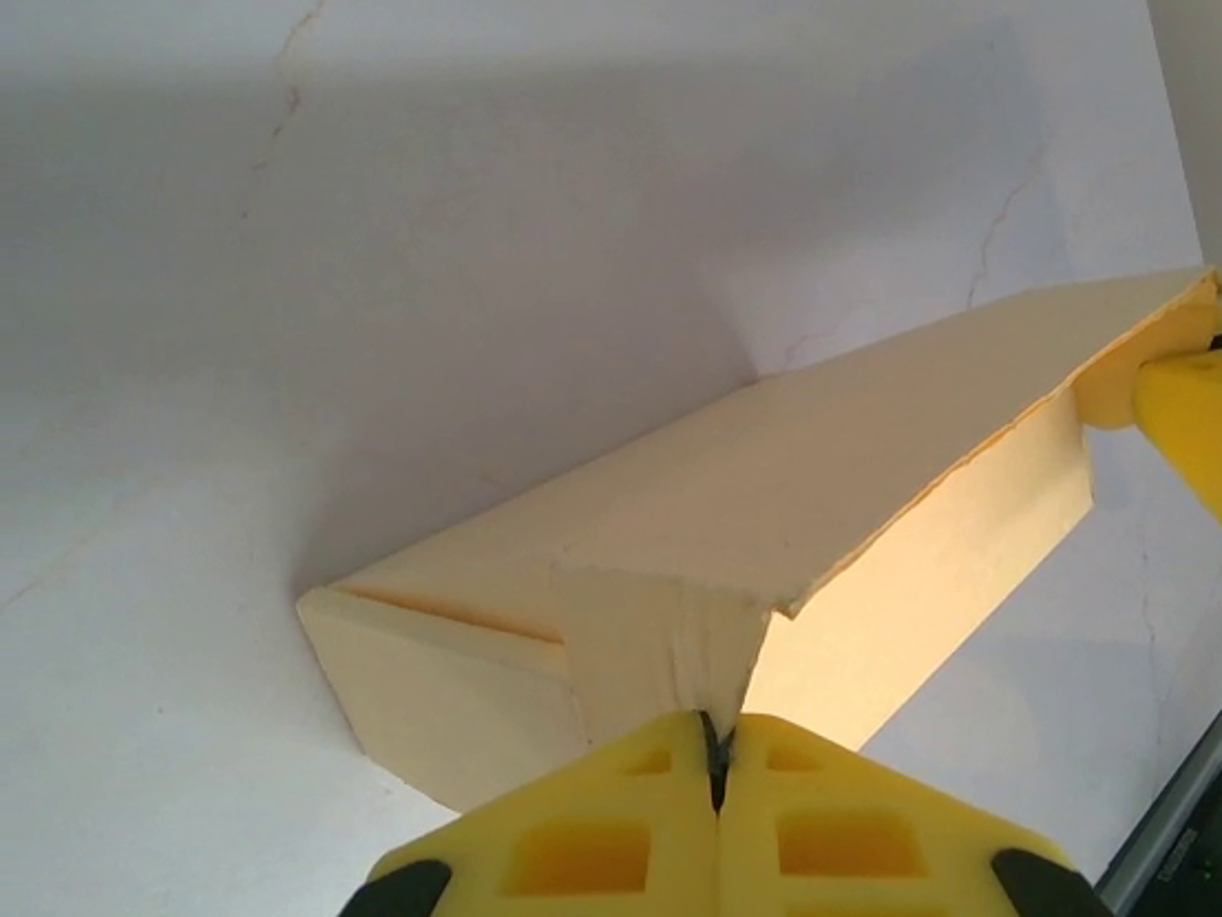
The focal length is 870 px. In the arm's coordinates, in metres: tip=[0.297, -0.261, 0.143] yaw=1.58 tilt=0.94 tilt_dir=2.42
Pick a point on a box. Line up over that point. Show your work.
Box: at (752, 507)
Where the gripper would land: (519, 726)
Gap right in the image ~ 0.013 m
Gap up in the image ~ 0.029 m
Image right, in the arm's axes = (cos(yaw), sin(yaw)) = (cos(1.58), sin(1.58)) = (-0.009, 1.000)
Image up, in the arm's axes = (-sin(yaw), cos(yaw)) = (-1.000, -0.009)
Move = gap right * image right + gap up * image up = 0.013 * (-0.009, 1.000) + 0.029 * (-1.000, -0.009) = (-0.029, 0.013) m
New position = tip + move = (0.297, -0.261) + (-0.029, 0.013) = (0.268, -0.248) m
Distance to move = sqrt((-0.029)**2 + 0.013**2) = 0.032 m
Lined up already (within 0.02 m)? 0.032 >= 0.02, so no
